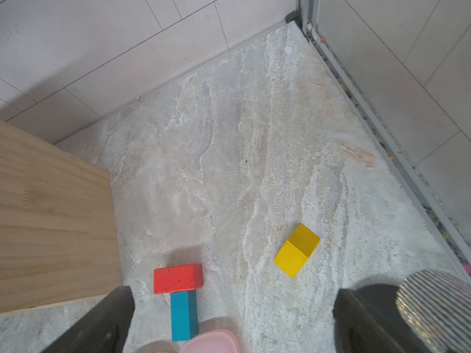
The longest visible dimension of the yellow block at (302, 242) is 2 inches.
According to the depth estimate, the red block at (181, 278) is 11 inches from the camera.
